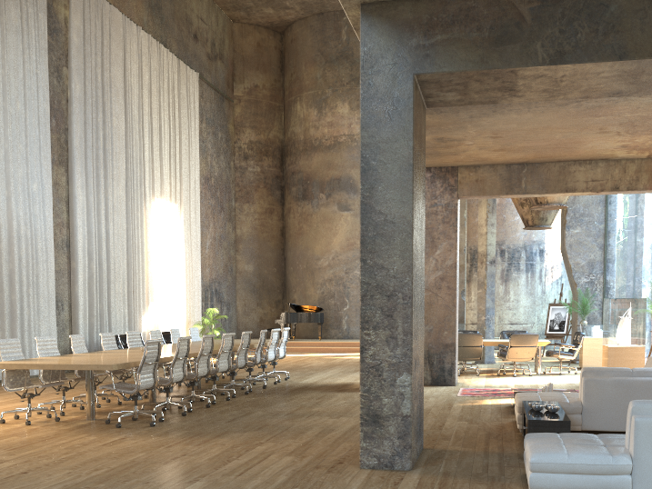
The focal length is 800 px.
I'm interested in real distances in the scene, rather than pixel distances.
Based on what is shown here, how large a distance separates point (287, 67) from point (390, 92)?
2423cm

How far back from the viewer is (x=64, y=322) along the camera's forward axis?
17.5m

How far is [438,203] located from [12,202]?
804cm

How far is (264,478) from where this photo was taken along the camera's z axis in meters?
6.24

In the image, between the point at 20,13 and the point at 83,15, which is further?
the point at 83,15

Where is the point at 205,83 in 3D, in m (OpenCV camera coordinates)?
(-3.89, -5.12, 27.07)

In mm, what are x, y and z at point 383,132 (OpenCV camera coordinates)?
(470, -904, 6834)

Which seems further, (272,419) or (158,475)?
(272,419)

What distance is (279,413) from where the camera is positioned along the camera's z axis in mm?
10373

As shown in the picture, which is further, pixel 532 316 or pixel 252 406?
pixel 532 316

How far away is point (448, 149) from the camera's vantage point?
12920mm

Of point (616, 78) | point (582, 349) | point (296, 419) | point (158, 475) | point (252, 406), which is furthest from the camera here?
point (582, 349)

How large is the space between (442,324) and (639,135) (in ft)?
14.5

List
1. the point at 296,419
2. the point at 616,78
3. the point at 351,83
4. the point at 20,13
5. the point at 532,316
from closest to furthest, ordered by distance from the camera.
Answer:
1. the point at 616,78
2. the point at 296,419
3. the point at 20,13
4. the point at 532,316
5. the point at 351,83

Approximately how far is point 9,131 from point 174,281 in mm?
8229

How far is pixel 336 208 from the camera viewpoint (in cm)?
2853

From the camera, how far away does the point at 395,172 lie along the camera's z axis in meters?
6.79

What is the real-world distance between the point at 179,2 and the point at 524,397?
771 inches

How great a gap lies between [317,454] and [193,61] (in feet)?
67.4

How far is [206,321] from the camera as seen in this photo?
78.1ft

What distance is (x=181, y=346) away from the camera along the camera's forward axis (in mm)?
10279

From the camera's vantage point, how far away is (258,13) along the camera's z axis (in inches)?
1151

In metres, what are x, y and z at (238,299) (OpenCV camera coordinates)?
(-3.19, 2.01, 29.31)
